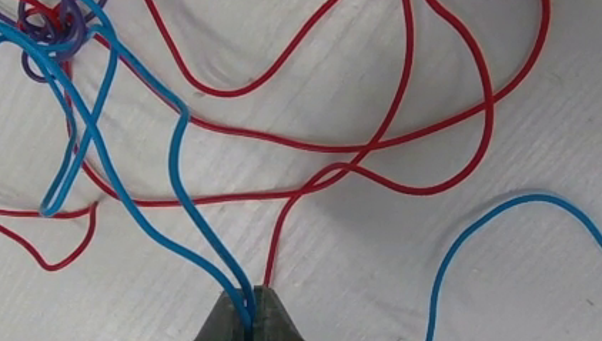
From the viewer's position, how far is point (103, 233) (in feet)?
0.677

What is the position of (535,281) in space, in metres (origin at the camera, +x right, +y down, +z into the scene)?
(0.069, 0.033, 0.184)

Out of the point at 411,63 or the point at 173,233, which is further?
the point at 173,233

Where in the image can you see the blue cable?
[171, 150]

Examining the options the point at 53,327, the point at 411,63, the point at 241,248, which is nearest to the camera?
the point at 411,63

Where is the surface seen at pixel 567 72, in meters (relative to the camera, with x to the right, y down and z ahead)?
(0.069, -0.025, 0.169)

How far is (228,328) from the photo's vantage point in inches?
4.33

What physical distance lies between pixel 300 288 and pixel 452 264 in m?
0.048

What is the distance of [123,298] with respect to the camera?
212 millimetres

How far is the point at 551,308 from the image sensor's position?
0.608 ft

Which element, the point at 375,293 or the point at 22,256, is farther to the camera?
the point at 22,256

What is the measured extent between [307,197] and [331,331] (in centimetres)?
4.6

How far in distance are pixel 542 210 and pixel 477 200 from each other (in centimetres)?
1.8

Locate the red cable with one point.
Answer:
[274, 243]

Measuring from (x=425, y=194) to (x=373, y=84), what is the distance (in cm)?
3.6

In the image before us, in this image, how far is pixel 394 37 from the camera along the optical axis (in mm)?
175

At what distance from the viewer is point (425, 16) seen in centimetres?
17.2

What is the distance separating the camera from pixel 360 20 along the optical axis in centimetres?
17.5

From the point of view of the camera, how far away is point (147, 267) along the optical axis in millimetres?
207
